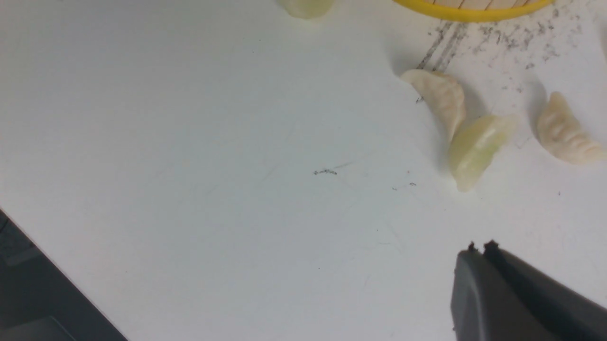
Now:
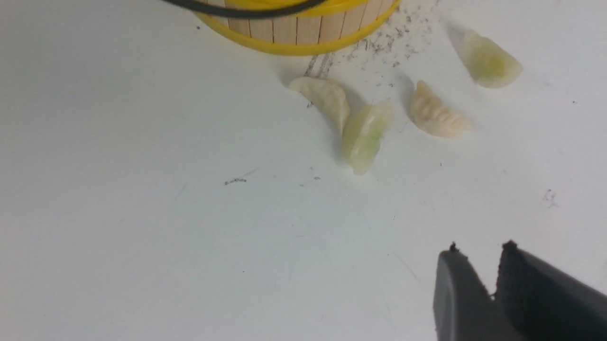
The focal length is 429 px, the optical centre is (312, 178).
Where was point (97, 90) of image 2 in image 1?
[200, 51]
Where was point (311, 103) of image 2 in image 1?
[421, 98]
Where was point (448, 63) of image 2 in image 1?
[594, 74]
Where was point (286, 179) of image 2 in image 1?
[380, 180]
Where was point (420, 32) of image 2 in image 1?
[567, 31]
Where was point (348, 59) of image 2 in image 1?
[474, 52]
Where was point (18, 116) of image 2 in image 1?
[120, 67]
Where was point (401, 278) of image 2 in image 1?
hidden
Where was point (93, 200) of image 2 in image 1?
[183, 167]
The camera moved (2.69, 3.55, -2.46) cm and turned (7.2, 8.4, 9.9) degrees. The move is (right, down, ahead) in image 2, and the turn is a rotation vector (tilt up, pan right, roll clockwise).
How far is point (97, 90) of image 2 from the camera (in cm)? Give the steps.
Match in image 1: (200, 51)
Lens distortion: small
With the camera's turn undone = (200, 51) rotated by (-7.2, -8.4, -9.9) degrees = (117, 129)
Parallax in y = 129 - 90 = 39 px
Pixels from centre = 129 - 178 = -49 px
Depth = (focal length · move down - pixels from centre · move ahead) / parallax = (429 · 3.55 - (-49) · (-2.46)) / 39 = (1522.95 - 120.54) / 39 = 1402.41 / 39 = 36.0 cm
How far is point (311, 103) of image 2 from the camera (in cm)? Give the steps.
Match in image 1: (421, 98)
Lens distortion: small
With the camera's turn undone = (421, 98) rotated by (-7.2, -8.4, -9.9) degrees = (345, 142)
Parallax in y = 142 - 103 = 39 px
Pixels from centre = 142 - 178 = -36 px
Depth = (focal length · move down - pixels from centre · move ahead) / parallax = (429 · 3.55 - (-36) · (-2.46)) / 39 = (1522.95 - 88.56) / 39 = 1434.39 / 39 = 36.8 cm
